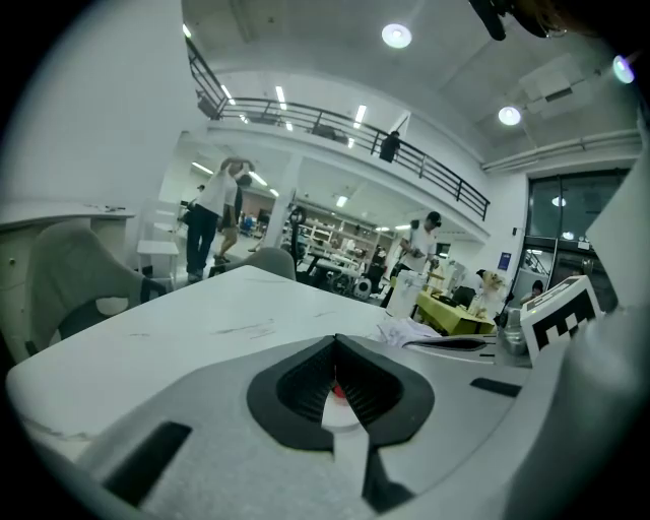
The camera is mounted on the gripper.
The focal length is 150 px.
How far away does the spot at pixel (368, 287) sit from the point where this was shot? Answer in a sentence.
From the look of it, the spot at pixel (368, 287) is 296 cm from the camera.
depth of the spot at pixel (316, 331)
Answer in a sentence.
From the viewpoint of this photo, the spot at pixel (316, 331) is 33 cm away.
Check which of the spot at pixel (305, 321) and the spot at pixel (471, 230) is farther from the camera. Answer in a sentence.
Of the spot at pixel (305, 321) and the spot at pixel (471, 230), the camera is farther from the spot at pixel (471, 230).
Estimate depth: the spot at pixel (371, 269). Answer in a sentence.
From where the picture was taken, the spot at pixel (371, 269) is about 323 cm away.
